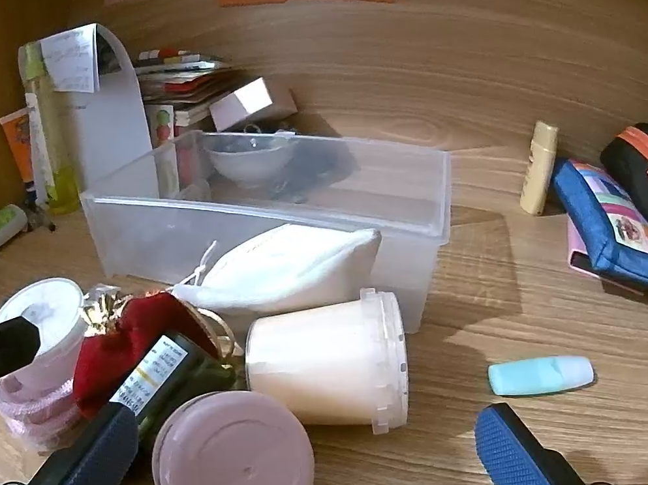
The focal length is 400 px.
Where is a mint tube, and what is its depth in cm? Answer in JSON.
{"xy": [540, 374], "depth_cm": 19.9}
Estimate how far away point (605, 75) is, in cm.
29.5
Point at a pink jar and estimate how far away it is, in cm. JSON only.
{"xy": [233, 469], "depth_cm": 13.2}
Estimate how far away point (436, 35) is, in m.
0.343
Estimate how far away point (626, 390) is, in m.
0.194
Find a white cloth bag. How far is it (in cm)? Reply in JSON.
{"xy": [292, 266], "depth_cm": 19.2}
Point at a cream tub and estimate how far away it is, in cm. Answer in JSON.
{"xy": [331, 371], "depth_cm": 16.1}
